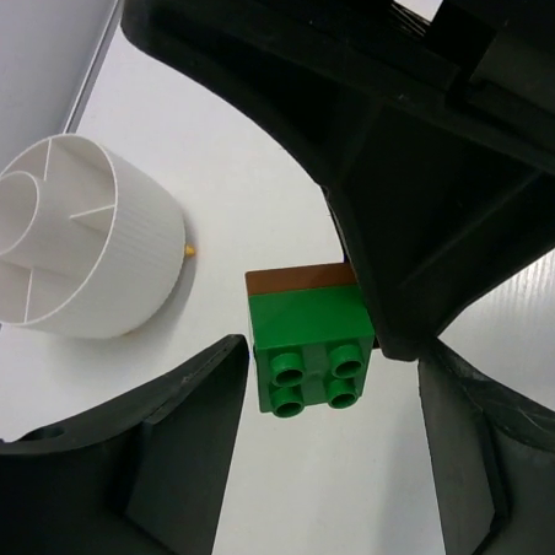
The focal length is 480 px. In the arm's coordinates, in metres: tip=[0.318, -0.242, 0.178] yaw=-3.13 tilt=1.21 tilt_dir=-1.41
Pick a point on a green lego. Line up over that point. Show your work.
Green lego: pixel (312, 332)
Spot straight below the gripper: (330, 347)
Gap right in the image ≈ 0.005 m, after correcting for the viewing angle (in raw pixels, the point is left of the landing spot)
Gap up in the image ≈ -0.001 m
Image right, in the arm's axes = (cos(yaw), sin(yaw)) = (cos(-3.13), sin(-3.13)) = (-1.000, -0.012)
Image up, in the arm's axes = (-sin(yaw), cos(yaw)) = (0.012, -1.000)
Move = gap right × image right + gap up × image up = 0.005 × (-1.000, -0.012) + (-0.001) × (0.012, -1.000) = (-0.005, 0.001) m
New position = tip + move = (0.318, -0.242) + (-0.005, 0.001) = (0.313, -0.241) m
Length of the move = √((-0.005)² + 0.001²) = 0.005 m
Already lined up (within 0.02 m)? 0.005 < 0.02, so yes
